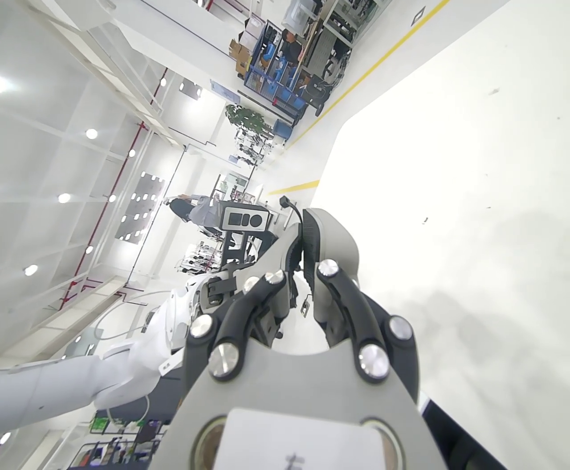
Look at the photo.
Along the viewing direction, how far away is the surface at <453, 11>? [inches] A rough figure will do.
58 inches or so.

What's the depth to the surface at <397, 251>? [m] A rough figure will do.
Estimated at 0.33 meters.

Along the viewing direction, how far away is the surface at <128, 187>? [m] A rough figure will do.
About 5.86 meters from the camera.

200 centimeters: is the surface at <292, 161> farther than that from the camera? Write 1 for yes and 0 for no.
1

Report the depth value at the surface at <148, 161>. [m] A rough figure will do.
It's roughly 6.03 meters from the lens.

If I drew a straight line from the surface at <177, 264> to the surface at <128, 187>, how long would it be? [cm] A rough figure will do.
About 267 centimeters apart.

